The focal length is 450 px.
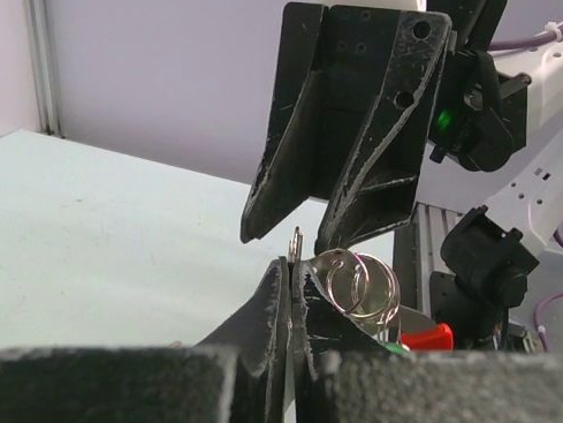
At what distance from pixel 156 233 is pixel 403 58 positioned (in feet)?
1.610

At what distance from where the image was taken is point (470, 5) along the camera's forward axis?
27.5 centimetres

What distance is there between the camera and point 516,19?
2.094ft

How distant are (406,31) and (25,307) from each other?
0.464 m

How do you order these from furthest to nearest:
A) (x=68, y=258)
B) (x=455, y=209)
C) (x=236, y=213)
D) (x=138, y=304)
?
(x=455, y=209) → (x=236, y=213) → (x=68, y=258) → (x=138, y=304)

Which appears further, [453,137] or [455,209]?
[455,209]

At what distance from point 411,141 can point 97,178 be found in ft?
2.056

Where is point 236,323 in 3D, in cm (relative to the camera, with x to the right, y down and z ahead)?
(-0.9, 2.3, 9.1)

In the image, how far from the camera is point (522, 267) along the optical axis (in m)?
0.454

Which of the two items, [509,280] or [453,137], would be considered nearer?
[453,137]

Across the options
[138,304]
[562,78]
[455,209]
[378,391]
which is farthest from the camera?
[455,209]

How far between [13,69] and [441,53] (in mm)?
814

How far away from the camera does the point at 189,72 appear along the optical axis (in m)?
0.786

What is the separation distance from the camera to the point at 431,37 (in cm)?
20.1

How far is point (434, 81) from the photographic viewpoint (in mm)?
206

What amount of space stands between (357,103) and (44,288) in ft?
1.425

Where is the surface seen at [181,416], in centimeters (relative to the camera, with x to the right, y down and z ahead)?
(-0.7, 1.4, 3.2)

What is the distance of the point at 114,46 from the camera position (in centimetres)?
79.6

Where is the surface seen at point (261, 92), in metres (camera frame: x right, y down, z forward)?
(-0.033, -0.203, 0.772)

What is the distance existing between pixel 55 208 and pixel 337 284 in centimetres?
59.3

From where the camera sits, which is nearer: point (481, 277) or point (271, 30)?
point (481, 277)

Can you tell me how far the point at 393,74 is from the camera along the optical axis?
20.3cm

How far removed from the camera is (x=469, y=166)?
34.0cm
